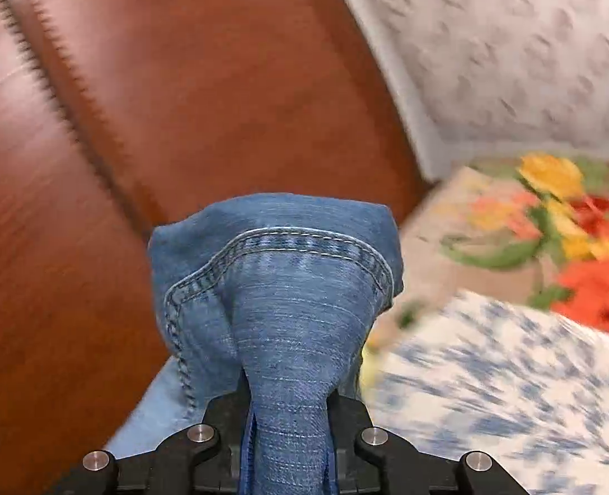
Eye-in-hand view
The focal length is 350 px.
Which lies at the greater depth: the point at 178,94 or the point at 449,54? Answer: The point at 449,54.
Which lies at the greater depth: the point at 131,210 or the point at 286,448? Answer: The point at 131,210.
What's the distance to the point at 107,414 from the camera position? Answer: Maybe 54.4 cm.
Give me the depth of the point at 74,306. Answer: The depth is 51.1 cm.
